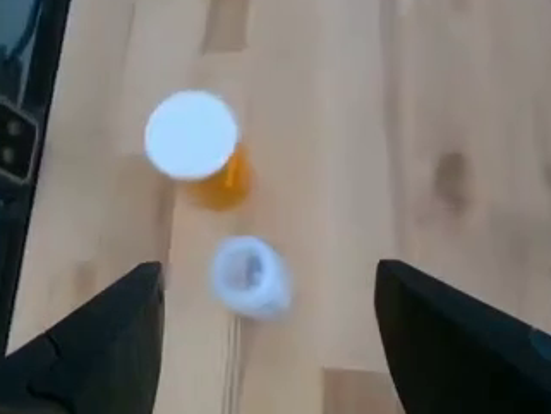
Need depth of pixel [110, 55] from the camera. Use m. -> 0.364
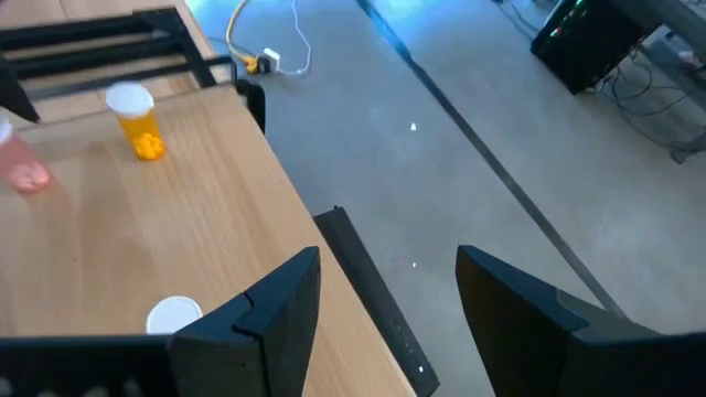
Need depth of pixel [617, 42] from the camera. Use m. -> 2.099
